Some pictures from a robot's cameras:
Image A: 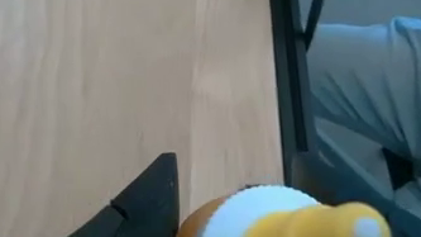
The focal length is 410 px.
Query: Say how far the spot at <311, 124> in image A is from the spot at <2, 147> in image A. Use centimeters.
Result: About 14.4 centimetres apart.
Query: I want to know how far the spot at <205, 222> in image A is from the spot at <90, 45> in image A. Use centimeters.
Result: It comes to 13.1 centimetres.
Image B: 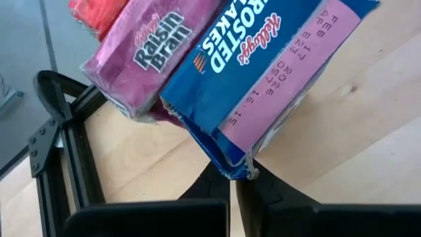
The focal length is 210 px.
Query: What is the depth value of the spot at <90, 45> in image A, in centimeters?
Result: Depth: 18.3 centimetres.
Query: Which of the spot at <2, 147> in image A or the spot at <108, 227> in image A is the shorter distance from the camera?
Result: Going with the spot at <108, 227> in image A.
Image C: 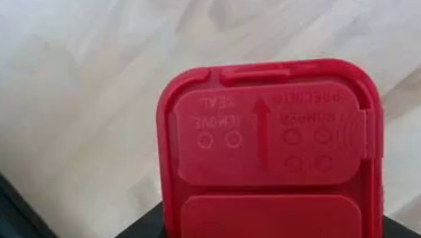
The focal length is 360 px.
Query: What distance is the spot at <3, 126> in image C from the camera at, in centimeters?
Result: That's 22.1 centimetres.
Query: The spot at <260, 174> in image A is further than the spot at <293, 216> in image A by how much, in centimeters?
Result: About 12.5 centimetres further away.
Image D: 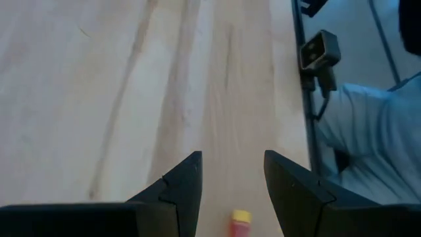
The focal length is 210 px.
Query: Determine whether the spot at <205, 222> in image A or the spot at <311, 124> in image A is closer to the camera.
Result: The spot at <205, 222> in image A is nearer the lens.
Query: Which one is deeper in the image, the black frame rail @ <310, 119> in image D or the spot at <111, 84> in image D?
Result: The farther one is the black frame rail @ <310, 119> in image D.
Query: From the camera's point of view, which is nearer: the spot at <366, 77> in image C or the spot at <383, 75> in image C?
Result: That's the spot at <366, 77> in image C.
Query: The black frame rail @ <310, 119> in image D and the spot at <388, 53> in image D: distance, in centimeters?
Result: Estimated: 242.6 centimetres.
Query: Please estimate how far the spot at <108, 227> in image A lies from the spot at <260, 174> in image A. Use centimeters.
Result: 12.6 centimetres or so.
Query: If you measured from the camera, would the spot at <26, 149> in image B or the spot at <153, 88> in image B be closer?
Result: The spot at <153, 88> in image B is the nearer one.
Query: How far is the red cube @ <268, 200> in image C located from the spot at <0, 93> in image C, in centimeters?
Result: I get 20.1 centimetres.
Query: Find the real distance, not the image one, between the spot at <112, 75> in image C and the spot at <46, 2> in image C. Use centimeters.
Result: That's roughly 5.3 centimetres.
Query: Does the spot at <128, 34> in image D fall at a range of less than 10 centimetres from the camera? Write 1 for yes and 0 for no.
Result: 0
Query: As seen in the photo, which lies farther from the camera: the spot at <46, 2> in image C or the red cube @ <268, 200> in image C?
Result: That's the spot at <46, 2> in image C.
